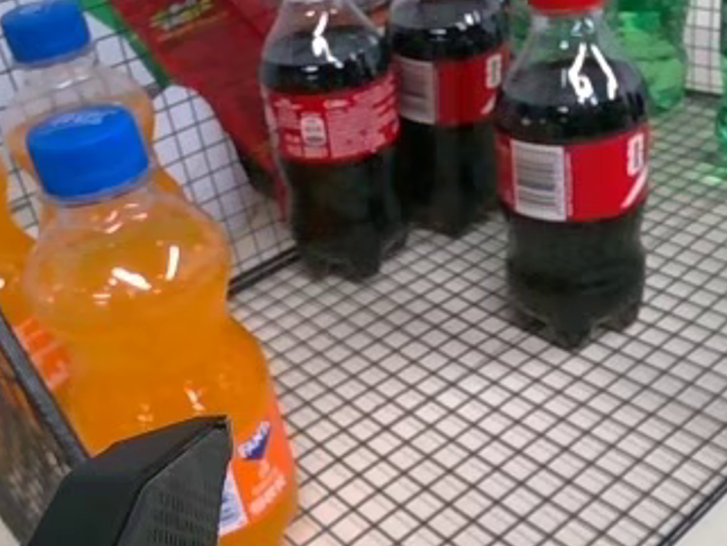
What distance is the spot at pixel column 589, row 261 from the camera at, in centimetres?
36.1 centimetres, roughly.
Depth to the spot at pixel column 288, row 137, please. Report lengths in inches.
The camera is 16.4 inches from the spot at pixel column 288, row 137.
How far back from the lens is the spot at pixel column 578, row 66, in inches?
About 13.3 inches.
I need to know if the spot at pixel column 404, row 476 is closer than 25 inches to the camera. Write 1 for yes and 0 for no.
1
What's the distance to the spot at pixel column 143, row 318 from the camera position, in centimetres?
Its depth is about 24.3 centimetres.
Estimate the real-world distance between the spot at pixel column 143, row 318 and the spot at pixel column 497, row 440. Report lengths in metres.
Roughly 0.161 metres in a straight line.
